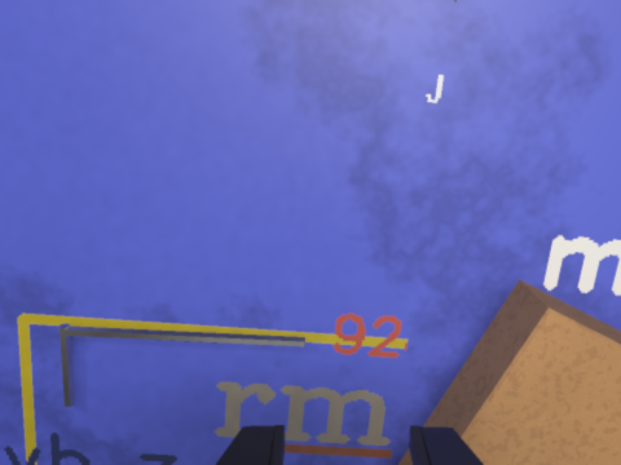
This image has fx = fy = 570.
<question>Measure how far the hex key located at (153, 335) and the spot at pixel (597, 195) are from each other.</question>
<answer>I'd say 0.136 m.</answer>
<question>What is the depth value of the spot at pixel (115, 102)?</question>
<answer>Around 0.154 m.</answer>
<question>the camera and the hex key located at (153, 335) more than 0.12 m apart? Yes or no?</question>
<answer>Yes.</answer>
<question>How far does the camera sit from the spot at pixel (597, 195)?</question>
<answer>About 0.163 m from the camera.</answer>
<question>Give me the depth of the spot at pixel (423, 61).</question>
<answer>I'd estimate 0.152 m.</answer>
<question>Please report the distance between the lens and the spot at pixel (522, 260).</question>
<answer>About 0.168 m from the camera.</answer>
<question>Camera distance of the spot at pixel (43, 115)?</question>
<answer>It's about 0.155 m away.</answer>
<question>Compute the depth of the spot at pixel (190, 357) in camera coordinates.</question>
<answer>0.176 m, roughly.</answer>
